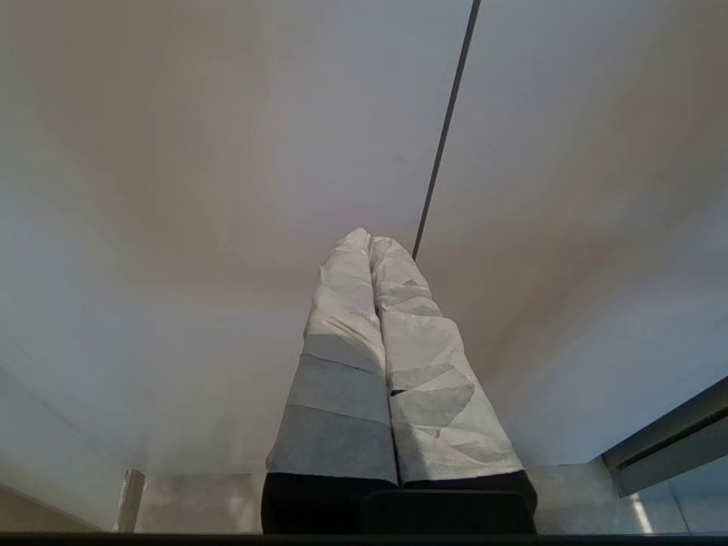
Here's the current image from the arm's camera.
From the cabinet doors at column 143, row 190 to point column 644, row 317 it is 51 cm.
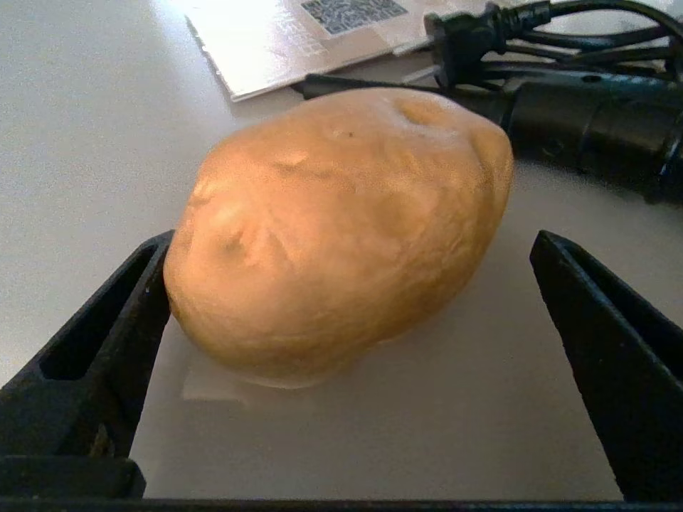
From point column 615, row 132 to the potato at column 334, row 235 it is 11 cm.
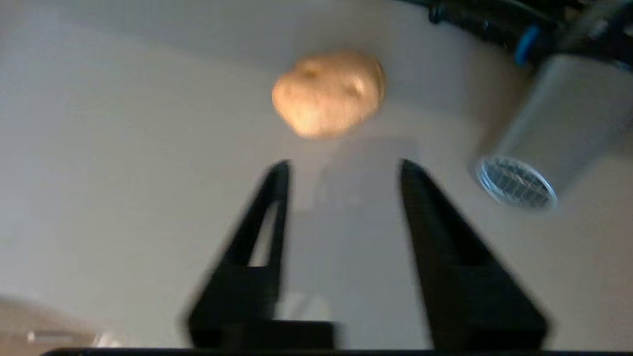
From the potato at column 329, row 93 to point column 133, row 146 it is 17 cm.
